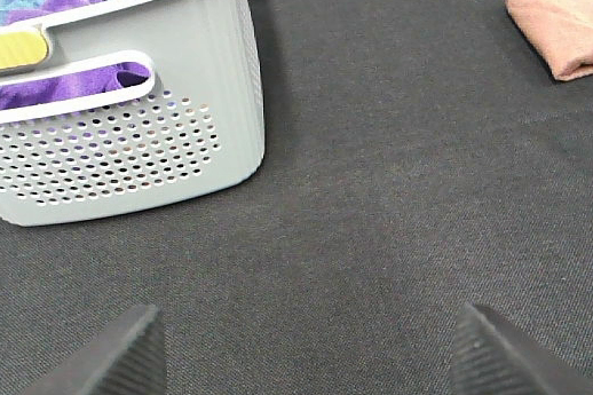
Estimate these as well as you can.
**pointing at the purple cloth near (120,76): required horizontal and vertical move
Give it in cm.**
12.2 cm to the left and 1.3 cm up.

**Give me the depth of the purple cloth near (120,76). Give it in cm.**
38.1 cm.

